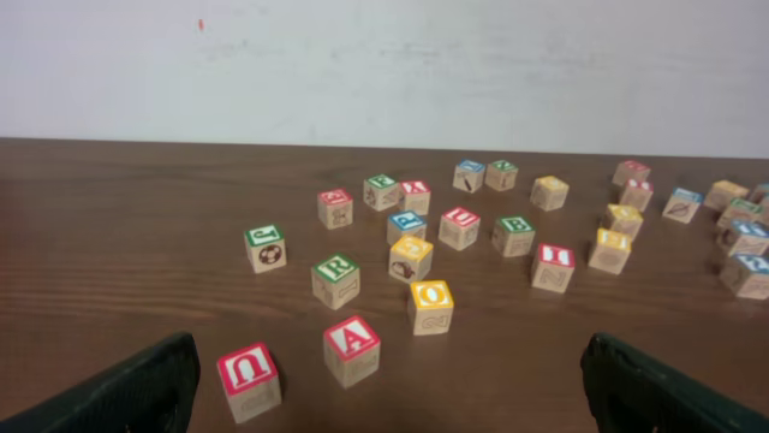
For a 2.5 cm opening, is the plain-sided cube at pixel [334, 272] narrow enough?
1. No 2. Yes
1
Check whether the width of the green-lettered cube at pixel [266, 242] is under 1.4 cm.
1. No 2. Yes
1
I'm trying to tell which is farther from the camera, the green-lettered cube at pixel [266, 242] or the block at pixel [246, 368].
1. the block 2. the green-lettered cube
2
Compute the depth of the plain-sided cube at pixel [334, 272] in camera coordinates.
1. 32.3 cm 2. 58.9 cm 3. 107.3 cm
1
